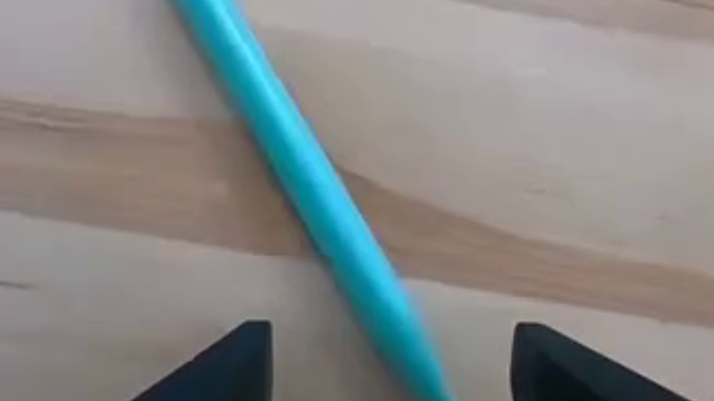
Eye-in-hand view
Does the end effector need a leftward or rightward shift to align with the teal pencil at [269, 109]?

Hmm, left.

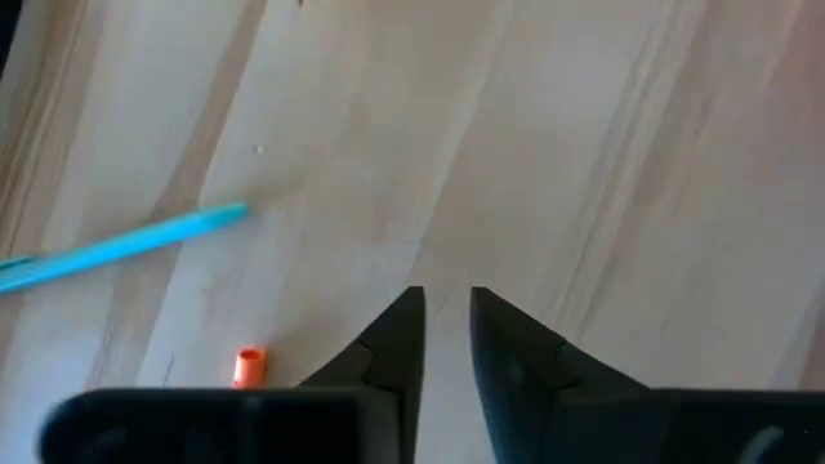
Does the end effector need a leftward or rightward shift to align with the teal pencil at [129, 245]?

Hmm, left.

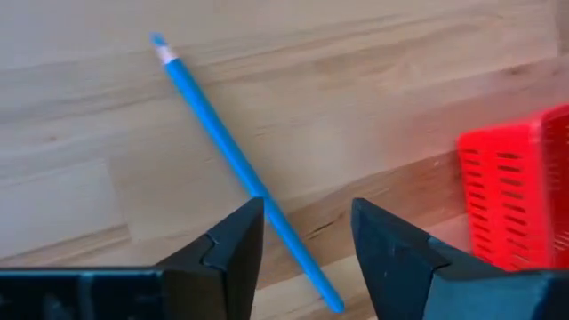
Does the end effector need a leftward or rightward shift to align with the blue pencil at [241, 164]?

Hmm, left.

